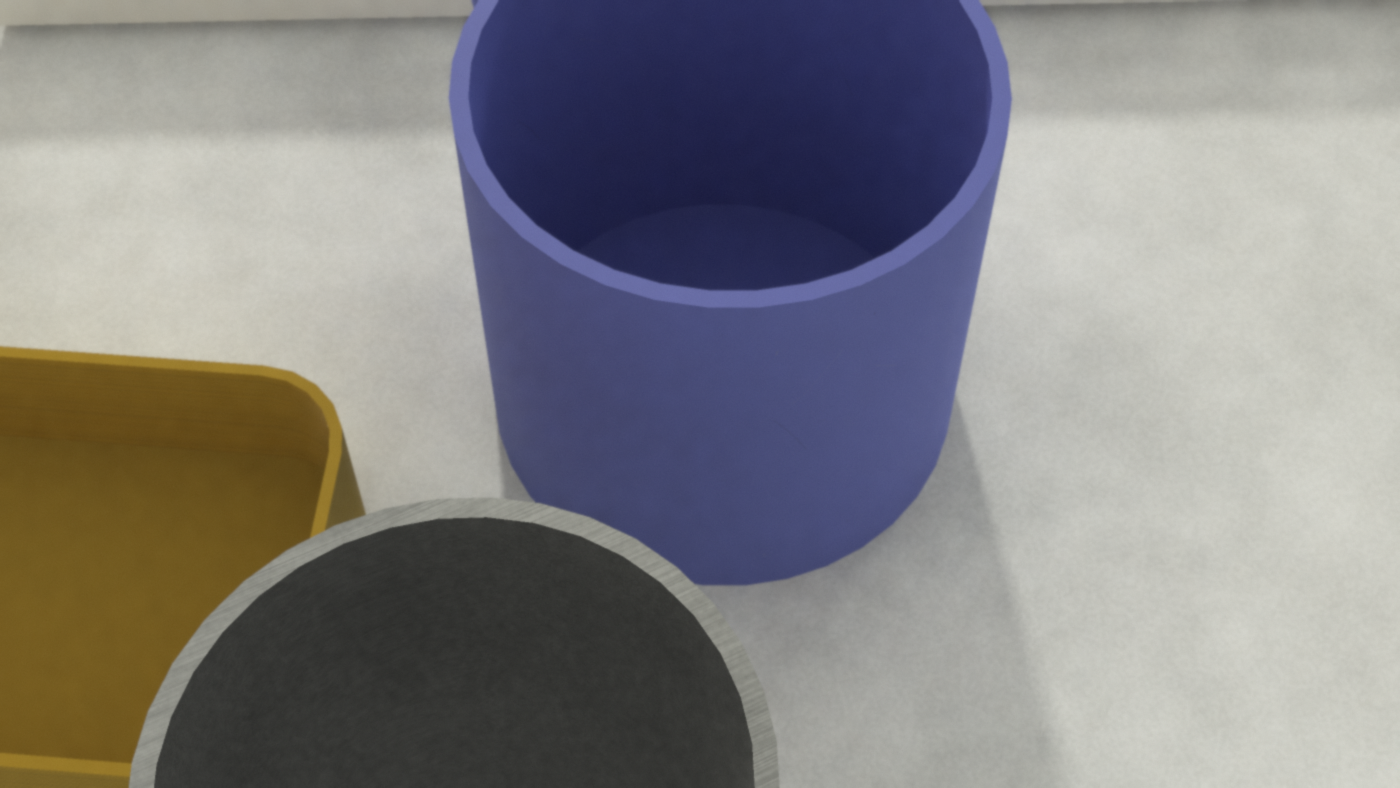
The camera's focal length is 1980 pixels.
- Point (x=407, y=747) and point (x=205, y=107): which is further from the camera?
- point (x=205, y=107)
- Range to point (x=550, y=276)? Roughly is fine.
- 29 cm
- Estimate, in the real 3D scene, the distance from point (x=407, y=747) to point (x=613, y=641). Roughly is fine.
- 4 cm
- When you look at this photo, can you tell me which of the two, point (x=277, y=196) or point (x=730, y=404), is positioned farther away from the camera that took it?
- point (x=277, y=196)
- Between point (x=1150, y=643) and point (x=613, y=641), what's closest to the camera?
- point (x=613, y=641)
